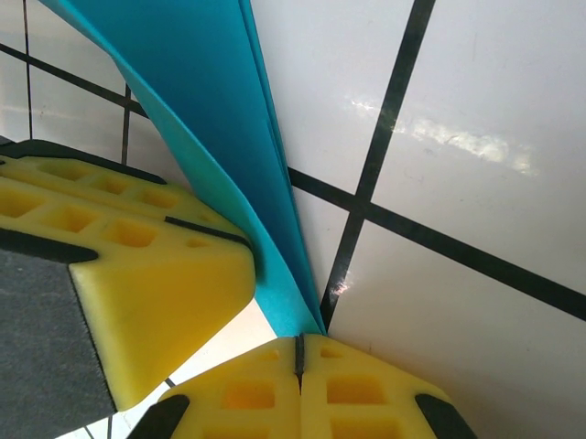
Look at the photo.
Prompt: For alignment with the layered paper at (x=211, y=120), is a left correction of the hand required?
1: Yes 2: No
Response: 1

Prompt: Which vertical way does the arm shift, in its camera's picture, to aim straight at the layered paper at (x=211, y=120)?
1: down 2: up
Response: 2

